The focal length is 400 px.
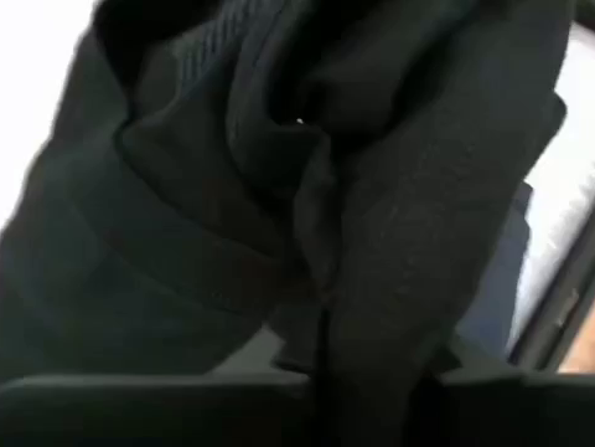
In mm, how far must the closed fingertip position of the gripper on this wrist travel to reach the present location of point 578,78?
336

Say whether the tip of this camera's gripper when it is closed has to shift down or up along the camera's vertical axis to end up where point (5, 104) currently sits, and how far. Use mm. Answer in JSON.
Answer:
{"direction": "up", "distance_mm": 109}

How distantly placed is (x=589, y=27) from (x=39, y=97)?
0.456 meters

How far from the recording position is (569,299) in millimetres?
269

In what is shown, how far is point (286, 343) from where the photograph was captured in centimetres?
6.8

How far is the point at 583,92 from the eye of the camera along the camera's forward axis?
0.320m

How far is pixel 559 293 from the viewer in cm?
27.0

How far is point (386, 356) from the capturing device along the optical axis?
7.0cm

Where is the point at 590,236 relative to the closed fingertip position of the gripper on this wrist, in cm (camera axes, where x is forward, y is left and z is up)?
(17.5, -19.9, 1.0)

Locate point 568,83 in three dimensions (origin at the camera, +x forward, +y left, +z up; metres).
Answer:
(0.322, -0.221, 0.114)

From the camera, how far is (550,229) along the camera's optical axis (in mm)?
285

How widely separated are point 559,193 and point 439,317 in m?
0.282

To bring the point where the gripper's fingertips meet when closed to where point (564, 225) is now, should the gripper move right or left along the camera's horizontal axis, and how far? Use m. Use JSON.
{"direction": "right", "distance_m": 0.182}

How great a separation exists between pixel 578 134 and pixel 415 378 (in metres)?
0.329

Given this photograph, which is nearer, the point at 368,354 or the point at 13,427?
the point at 13,427

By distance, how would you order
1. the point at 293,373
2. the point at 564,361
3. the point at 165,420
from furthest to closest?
the point at 564,361 > the point at 293,373 > the point at 165,420

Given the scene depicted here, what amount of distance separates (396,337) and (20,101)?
34.6 cm

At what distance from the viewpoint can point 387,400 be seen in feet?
0.229

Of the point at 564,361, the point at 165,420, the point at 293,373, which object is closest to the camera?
the point at 165,420

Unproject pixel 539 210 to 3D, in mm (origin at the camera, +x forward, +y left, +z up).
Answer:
(290, -177, 9)

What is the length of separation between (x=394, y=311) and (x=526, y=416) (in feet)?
0.111

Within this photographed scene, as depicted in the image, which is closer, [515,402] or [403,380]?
[515,402]

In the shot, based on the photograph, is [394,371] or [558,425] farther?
[394,371]

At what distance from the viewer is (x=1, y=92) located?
0.306 m

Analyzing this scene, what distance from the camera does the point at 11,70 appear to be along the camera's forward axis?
0.312 metres

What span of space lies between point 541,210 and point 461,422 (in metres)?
0.286

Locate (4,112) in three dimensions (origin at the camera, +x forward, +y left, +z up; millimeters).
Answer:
(302, 221, 84)
